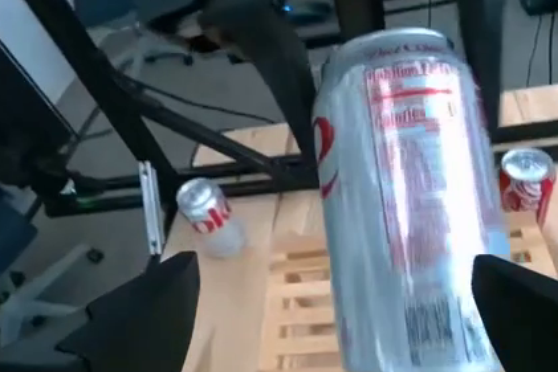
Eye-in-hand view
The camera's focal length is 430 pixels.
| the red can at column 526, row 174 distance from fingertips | 17.7 inches |
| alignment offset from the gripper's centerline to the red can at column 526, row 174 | 9.4 inches to the right, 3.6 inches down |
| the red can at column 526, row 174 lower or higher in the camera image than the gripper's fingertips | higher |
